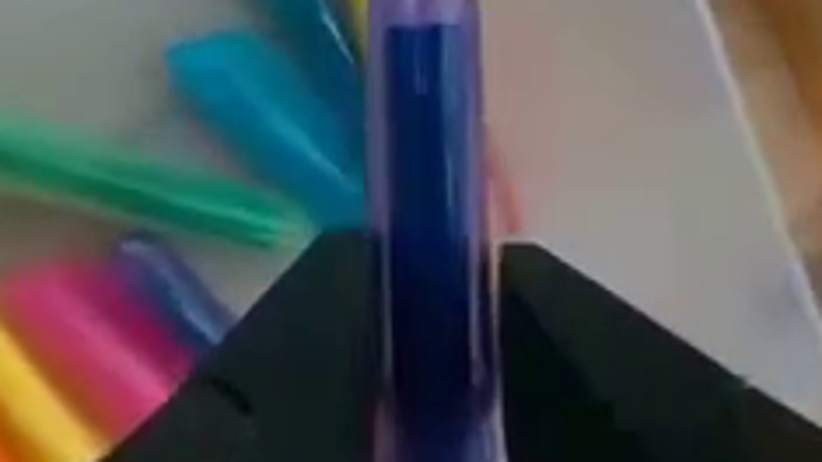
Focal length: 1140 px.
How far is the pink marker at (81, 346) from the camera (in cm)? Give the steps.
Actual size: about 1.7 cm
Edge pixels: (54, 374), (130, 297)
Size in the image = sqrt((130 - 54)^2 + (374 - 297)^2) = 108 px
Distance from the camera = focal length * actual size / size in the image = 1140 * 1.7 / 108 = 17.9 cm
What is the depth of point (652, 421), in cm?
7.0
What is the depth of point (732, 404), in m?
0.07
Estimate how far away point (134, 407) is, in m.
0.18
